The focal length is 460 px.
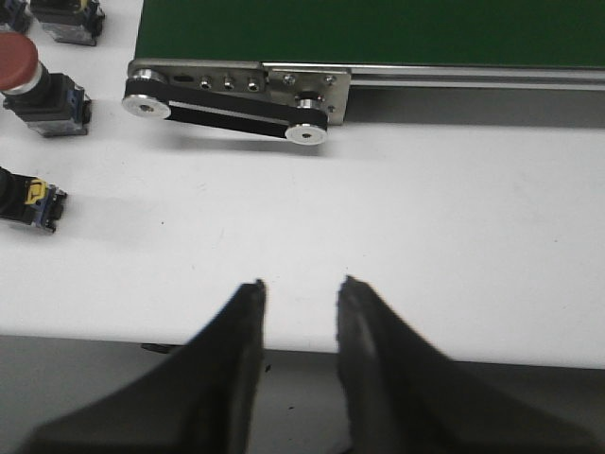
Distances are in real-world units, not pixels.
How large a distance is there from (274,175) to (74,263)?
0.476ft

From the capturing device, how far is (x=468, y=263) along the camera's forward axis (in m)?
0.303

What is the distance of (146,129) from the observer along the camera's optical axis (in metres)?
0.337

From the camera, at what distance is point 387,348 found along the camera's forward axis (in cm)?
8.6

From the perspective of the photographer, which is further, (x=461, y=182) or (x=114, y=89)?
(x=114, y=89)

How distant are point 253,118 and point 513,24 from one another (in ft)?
0.534

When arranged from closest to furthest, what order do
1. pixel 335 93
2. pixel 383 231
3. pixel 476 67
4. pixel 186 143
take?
1. pixel 476 67
2. pixel 335 93
3. pixel 383 231
4. pixel 186 143

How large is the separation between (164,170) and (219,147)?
0.042m

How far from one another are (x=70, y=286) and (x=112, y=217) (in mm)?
51

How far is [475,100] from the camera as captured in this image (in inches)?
13.24

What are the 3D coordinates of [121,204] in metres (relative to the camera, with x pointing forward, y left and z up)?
(0.321, 0.125, 0.001)

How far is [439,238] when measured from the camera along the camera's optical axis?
30.8 cm

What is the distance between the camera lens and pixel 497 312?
0.963 feet

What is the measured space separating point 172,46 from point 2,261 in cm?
18.3

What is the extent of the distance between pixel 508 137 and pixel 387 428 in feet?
0.953

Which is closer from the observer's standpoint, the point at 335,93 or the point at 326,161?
the point at 335,93

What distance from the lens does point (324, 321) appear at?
0.969ft

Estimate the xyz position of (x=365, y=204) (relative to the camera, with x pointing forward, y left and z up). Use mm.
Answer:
(317, -42, 1)

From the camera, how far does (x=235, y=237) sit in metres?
0.312

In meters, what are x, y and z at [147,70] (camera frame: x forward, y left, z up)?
(0.272, 0.091, 0.079)

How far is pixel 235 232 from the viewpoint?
0.313 meters

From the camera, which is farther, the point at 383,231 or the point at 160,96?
the point at 383,231

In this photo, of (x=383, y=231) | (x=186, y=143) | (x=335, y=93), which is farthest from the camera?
(x=186, y=143)
